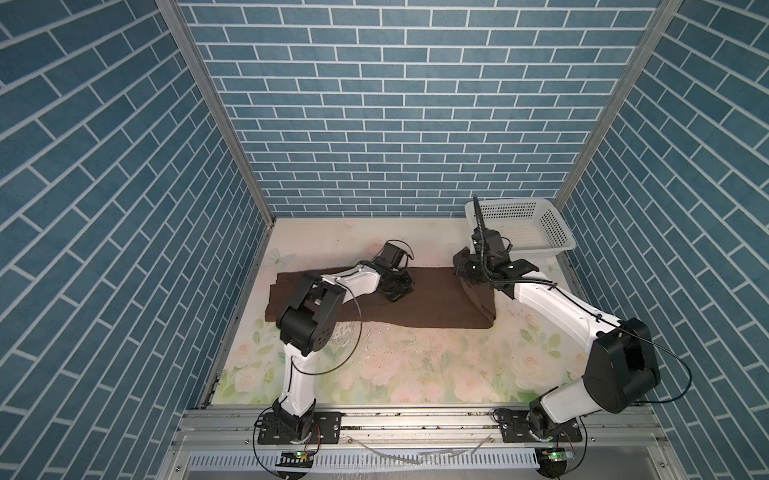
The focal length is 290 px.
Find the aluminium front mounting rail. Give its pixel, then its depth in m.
(232, 427), 0.766 m
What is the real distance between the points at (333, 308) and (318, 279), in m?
0.077
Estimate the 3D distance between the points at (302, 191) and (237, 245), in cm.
31.2
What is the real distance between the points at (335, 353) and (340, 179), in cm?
62.1
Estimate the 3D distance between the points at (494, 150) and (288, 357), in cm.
89.7
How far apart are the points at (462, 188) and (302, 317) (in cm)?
82.1
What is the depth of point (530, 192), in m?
1.182
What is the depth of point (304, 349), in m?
0.537
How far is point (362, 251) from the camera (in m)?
1.141
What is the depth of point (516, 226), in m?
1.214
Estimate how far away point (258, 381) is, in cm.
83.1
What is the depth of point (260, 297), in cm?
100.4
